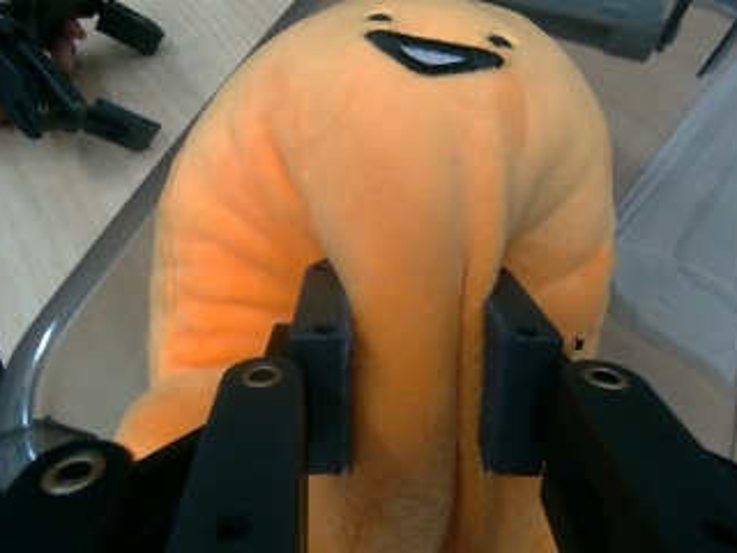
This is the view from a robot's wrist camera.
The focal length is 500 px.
What distance is the plush toy near x=408, y=231 from the camera at? Use a full sentence.
=> The distance between the lens and the plush toy near x=408, y=231 is 87 mm.
Need to know the nearer one: the spot at x=698, y=379 or the spot at x=95, y=49. Use a full sentence.
=> Looking at the spot at x=698, y=379 and the spot at x=95, y=49, the camera sits closer to the spot at x=698, y=379.
Depth check: which is nearer the camera, the spot at x=477, y=224 or the spot at x=643, y=418? Use a full sentence.
=> Measured from the camera, the closer of the spot at x=477, y=224 and the spot at x=643, y=418 is the spot at x=643, y=418.
Work out how far the plush toy near x=408, y=231 is from the spot at x=95, y=49. Use a full sentence.
=> The straight-line distance between the plush toy near x=408, y=231 and the spot at x=95, y=49 is 389 mm.
How far is the spot at x=597, y=153 from me, looking through this camera? Use a full sentence.
=> The spot at x=597, y=153 is at a depth of 109 mm.
